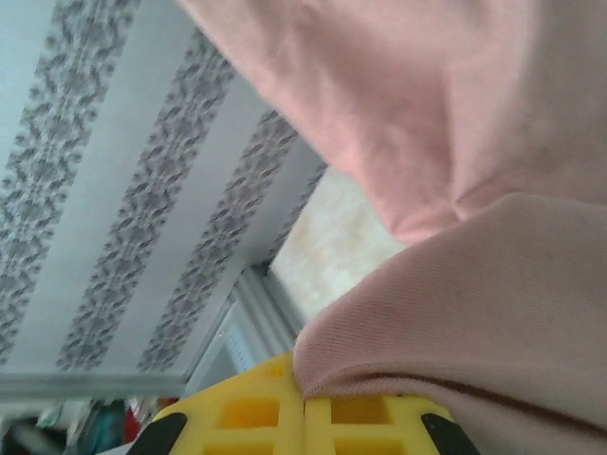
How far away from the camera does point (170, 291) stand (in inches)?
24.79

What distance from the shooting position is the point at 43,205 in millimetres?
471

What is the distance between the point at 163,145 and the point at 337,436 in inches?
20.05

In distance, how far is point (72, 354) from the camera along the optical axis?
603 mm

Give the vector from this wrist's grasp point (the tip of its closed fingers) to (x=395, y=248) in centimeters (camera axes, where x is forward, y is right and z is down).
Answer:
(34.2, 10.6, -1.5)

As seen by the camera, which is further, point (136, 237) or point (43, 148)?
point (136, 237)

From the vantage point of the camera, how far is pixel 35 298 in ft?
1.73

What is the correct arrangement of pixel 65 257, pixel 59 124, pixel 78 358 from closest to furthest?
1. pixel 59 124
2. pixel 65 257
3. pixel 78 358

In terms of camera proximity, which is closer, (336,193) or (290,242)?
(336,193)

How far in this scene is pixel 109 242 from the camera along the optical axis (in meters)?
0.54

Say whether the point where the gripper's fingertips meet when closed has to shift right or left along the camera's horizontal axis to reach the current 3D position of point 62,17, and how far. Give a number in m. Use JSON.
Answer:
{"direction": "left", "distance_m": 0.255}

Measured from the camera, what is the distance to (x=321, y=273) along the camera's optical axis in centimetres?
52.1

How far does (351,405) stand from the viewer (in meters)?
0.07

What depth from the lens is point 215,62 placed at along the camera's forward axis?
0.48 meters

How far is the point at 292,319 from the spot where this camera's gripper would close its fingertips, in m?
0.47

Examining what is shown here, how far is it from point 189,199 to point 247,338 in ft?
0.81

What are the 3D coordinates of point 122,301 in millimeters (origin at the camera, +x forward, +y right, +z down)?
(597, -291, 113)

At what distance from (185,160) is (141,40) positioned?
0.518 ft

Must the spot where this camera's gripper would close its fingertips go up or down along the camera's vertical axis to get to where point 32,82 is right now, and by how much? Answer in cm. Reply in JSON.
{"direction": "up", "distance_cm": 19.8}

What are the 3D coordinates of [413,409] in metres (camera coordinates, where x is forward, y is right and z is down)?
(0.064, 0.019, 0.031)

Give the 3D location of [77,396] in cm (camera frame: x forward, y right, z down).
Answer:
(60.8, -37.3, 27.2)

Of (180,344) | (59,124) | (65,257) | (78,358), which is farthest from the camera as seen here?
(180,344)

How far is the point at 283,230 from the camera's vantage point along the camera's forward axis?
67.3cm

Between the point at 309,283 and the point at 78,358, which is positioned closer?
the point at 309,283

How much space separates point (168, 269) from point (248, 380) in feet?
1.88

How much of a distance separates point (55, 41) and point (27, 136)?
11.2cm

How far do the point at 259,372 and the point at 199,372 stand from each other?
0.70 metres
